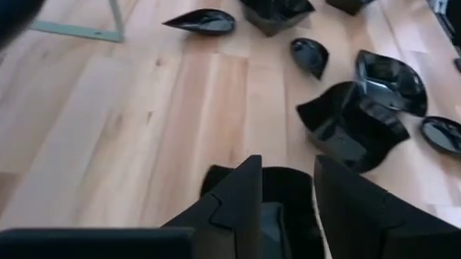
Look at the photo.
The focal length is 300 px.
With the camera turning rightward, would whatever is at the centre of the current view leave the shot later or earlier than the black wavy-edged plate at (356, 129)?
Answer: earlier
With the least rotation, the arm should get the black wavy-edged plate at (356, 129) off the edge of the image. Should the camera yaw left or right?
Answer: left
